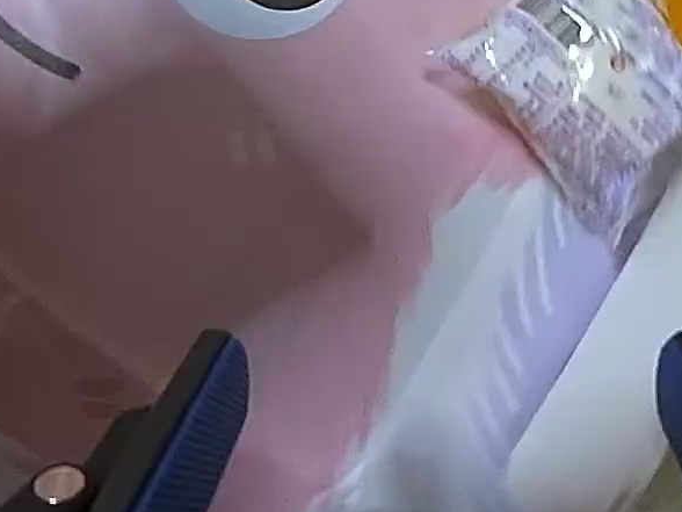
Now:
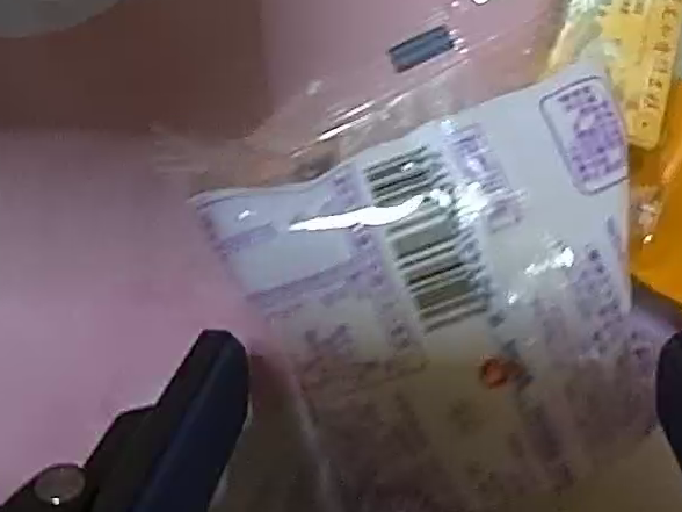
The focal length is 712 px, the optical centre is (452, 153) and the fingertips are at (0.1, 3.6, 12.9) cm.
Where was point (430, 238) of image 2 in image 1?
[559, 17]
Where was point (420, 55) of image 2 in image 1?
out of view
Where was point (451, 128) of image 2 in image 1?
out of view
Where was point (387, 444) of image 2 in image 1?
[586, 127]
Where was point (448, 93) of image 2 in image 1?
out of view
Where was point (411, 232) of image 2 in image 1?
[549, 18]
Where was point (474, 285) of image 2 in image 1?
[588, 29]
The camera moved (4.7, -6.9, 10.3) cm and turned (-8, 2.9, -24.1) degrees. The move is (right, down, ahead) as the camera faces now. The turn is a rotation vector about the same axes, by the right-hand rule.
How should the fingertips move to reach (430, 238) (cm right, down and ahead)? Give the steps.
In image 1: (559, 17)
Lens distortion: small
Corrected for the turn = (559, 17) rotated by (8, -2.9, 24.1) degrees = (594, -35)
Parallax in y = -35 − 238 = -273 px
Pixels from centre = -35 − 153 = -188 px
Depth = (focal length × move down − pixels from centre × move ahead) ÷ parallax = (712 × (-6.9) − (-188) × 10.3) ÷ (-273) = (-4912.8 − (-1936.4)) ÷ (-273) = -2976.4 ÷ (-273) = 10.9 cm
Right of the camera = (x − centre x) × depth ÷ focal length = (430 − 452) × 10.9 ÷ 712 = -0.3 cm
Down from the camera = (y − centre y) × depth ÷ focal length = (238 − 153) × 10.9 ÷ 712 = 1.3 cm
From the fingertips = (right, down, depth) − fingertips = (-0.3, 1.3, 10.9) − (0.1, 3.6, 12.9) = (-0.4, -2.3, -2.0) cm
If I closed now, would that point be between the fingertips? no
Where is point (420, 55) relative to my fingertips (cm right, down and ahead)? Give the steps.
In image 1: out of view, so can't triangulate
Depth ≈ 12.5 cm
Right of the camera = (x − centre x) × depth ÷ focal length = (420 − 452) × 12.5 ÷ 712 = -0.6 cm
Down from the camera = (y − centre y) × depth ÷ focal length = (55 − 153) × 12.5 ÷ 712 = -1.7 cm
From the fingertips = (right, down, depth) − fingertips = (-0.6, -1.7, 12.5) − (0.1, 3.6, 12.9) = (-0.7, -5.3, -0.4) cm
If I closed now, would that point be between the fingertips? no
